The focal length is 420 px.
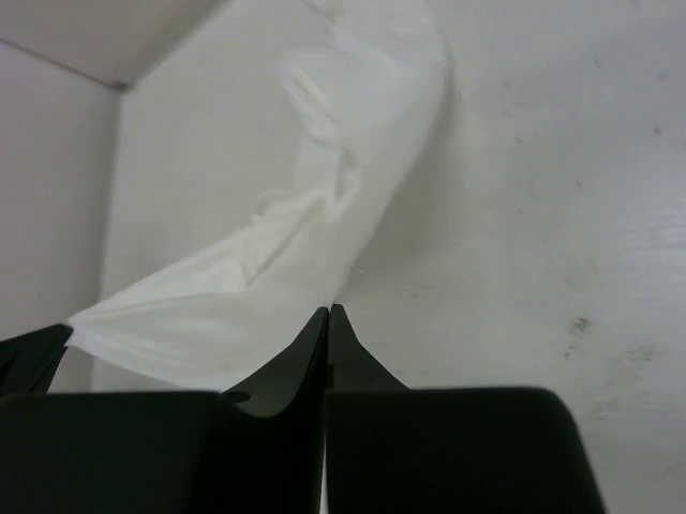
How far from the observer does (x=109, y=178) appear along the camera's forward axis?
803 mm

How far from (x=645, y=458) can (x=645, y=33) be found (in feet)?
0.747

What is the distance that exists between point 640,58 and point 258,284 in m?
0.298

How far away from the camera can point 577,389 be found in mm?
231

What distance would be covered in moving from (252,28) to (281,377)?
1.767 feet

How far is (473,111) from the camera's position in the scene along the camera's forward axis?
0.298 metres

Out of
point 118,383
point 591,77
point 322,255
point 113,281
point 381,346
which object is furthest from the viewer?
point 113,281

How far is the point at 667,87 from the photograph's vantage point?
0.223 m

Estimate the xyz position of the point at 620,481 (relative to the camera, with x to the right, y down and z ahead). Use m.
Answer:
(0.140, 0.113, 0.212)

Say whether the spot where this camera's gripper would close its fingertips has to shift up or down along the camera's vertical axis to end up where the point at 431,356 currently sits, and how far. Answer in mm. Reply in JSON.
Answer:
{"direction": "down", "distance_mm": 47}

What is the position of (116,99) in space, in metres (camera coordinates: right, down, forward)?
(-0.455, -0.322, 0.831)

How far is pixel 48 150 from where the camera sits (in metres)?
0.730

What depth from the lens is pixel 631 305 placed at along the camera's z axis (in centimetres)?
21.9

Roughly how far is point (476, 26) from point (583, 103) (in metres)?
0.107

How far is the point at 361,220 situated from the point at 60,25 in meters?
0.633

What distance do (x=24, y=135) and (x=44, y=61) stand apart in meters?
0.145

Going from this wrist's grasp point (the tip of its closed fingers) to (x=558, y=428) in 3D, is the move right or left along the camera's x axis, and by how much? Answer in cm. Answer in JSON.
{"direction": "right", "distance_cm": 2.1}

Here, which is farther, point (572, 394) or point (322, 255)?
point (322, 255)

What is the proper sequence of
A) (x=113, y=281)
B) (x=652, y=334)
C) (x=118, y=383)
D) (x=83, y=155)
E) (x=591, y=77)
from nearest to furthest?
1. (x=652, y=334)
2. (x=591, y=77)
3. (x=118, y=383)
4. (x=113, y=281)
5. (x=83, y=155)

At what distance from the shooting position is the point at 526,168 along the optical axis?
0.875 feet

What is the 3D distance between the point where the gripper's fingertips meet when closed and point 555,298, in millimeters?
160

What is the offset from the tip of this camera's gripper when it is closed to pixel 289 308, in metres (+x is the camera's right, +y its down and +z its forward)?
(-0.040, 0.020, 0.196)

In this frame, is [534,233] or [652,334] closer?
[652,334]

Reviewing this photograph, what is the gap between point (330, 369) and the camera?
0.090m

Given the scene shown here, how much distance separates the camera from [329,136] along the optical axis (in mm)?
382

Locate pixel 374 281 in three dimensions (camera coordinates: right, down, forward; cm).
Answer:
(2.3, 1.6, 33.4)
